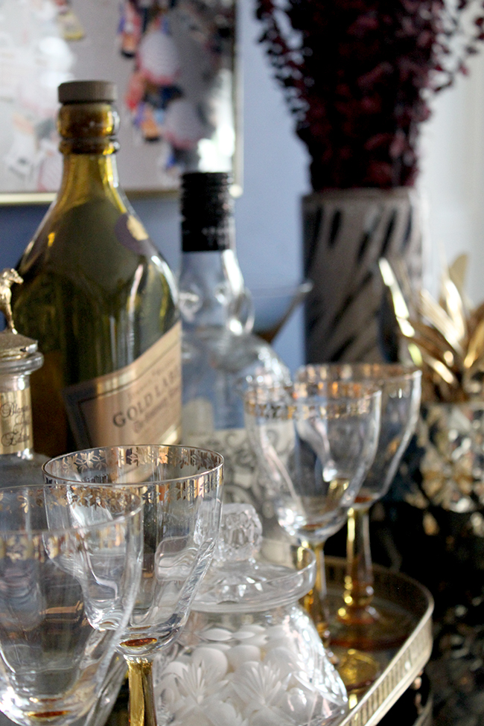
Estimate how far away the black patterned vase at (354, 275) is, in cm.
132.6
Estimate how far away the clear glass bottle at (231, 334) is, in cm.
106.3
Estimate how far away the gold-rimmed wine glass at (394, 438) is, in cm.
101.9
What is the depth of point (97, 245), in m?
0.93
